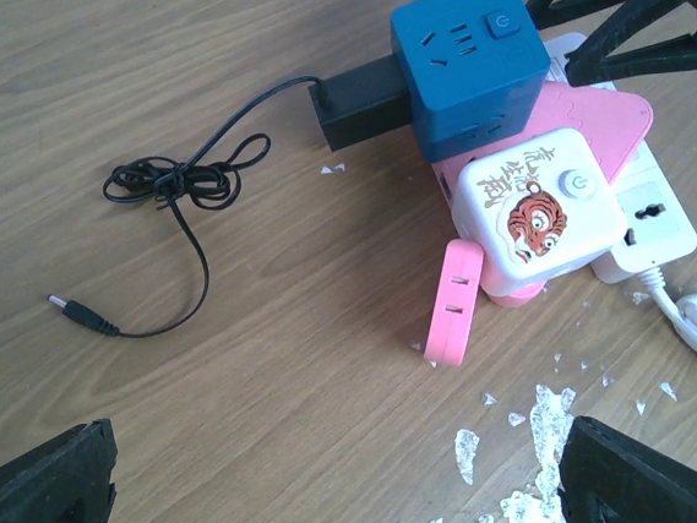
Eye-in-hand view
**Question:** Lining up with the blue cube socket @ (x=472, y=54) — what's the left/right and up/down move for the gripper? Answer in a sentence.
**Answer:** Lining up the fingers on the blue cube socket @ (x=472, y=54) means moving them 6 cm right and 7 cm up.

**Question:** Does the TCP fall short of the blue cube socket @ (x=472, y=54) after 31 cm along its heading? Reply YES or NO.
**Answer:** NO

